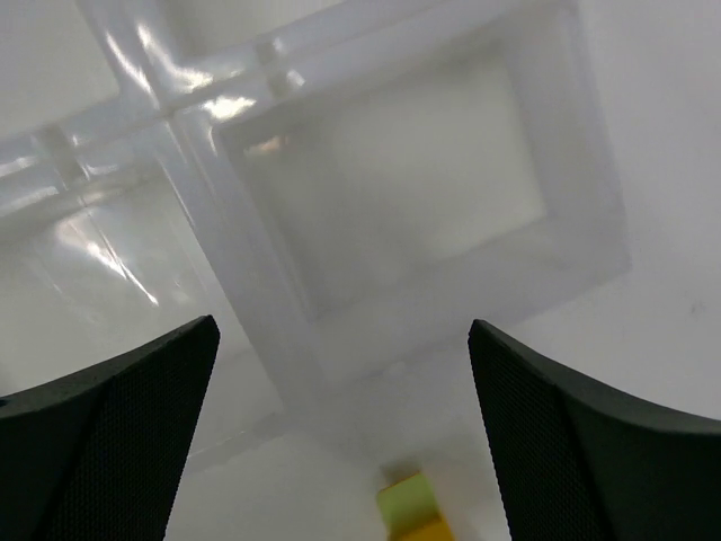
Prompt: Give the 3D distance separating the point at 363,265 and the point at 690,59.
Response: It's about 0.217 m.

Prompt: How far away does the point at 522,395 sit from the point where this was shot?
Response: Approximately 0.102 m.

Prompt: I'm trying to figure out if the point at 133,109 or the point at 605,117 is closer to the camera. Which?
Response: The point at 133,109 is the nearer one.

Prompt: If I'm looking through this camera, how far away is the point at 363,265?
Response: Roughly 0.244 m from the viewpoint.

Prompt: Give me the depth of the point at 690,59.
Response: Approximately 0.245 m.

